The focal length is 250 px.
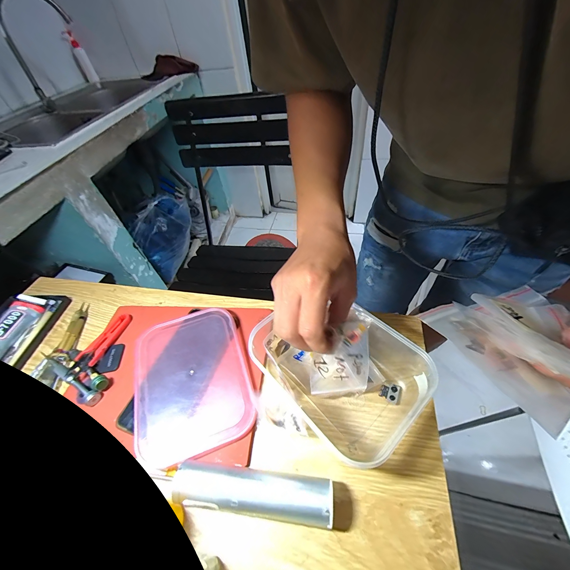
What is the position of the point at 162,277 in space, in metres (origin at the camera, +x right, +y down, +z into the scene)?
(-0.530, -0.035, 1.101)

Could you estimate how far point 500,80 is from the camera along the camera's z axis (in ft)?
0.616

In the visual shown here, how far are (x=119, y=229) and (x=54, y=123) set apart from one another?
506mm

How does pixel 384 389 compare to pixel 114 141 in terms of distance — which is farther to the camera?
pixel 114 141

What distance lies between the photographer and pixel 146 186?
5.074 feet

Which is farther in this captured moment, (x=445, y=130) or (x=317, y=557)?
(x=445, y=130)

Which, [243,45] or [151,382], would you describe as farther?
[243,45]

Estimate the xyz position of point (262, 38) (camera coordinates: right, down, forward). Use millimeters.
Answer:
(-24, -270, 278)

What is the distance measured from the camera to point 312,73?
28.9 centimetres

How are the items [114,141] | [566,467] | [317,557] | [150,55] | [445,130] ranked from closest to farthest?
[317,557] < [445,130] < [566,467] < [114,141] < [150,55]

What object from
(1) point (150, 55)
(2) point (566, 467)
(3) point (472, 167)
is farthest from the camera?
(1) point (150, 55)

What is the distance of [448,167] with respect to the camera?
0.957ft

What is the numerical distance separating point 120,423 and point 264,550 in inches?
7.51

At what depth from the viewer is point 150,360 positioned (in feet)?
1.049

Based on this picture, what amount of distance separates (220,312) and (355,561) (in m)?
0.286

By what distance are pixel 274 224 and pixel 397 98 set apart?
1.454 meters

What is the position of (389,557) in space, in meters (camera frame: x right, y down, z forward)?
(0.088, 0.228, 0.212)

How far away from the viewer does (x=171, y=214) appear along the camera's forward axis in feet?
3.511

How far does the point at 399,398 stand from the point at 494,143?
27.1cm

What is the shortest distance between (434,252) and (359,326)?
1.094ft

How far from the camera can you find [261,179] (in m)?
1.607

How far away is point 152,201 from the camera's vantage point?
1063mm

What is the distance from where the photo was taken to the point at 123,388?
31.9cm
